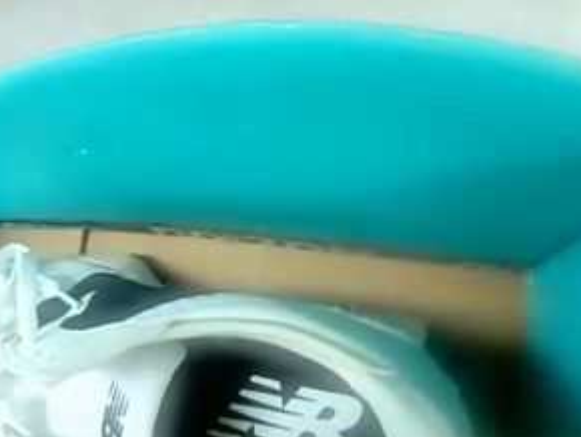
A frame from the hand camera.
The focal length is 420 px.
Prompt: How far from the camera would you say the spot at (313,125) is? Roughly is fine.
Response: 9 centimeters

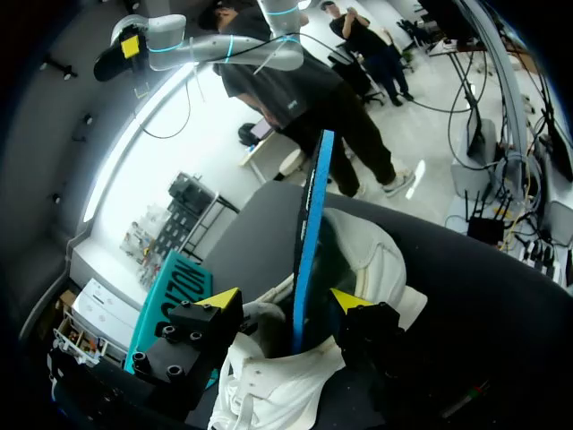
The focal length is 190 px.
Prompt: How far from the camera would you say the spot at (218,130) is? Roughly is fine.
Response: 256 centimeters

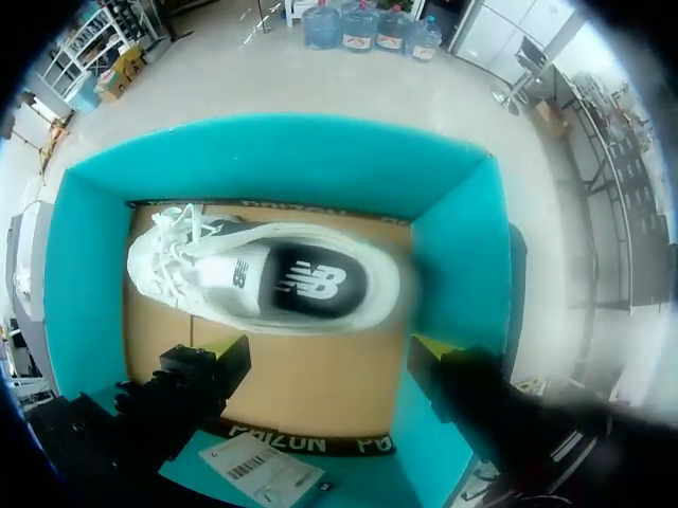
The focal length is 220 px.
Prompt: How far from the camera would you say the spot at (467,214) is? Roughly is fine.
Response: 13 centimeters

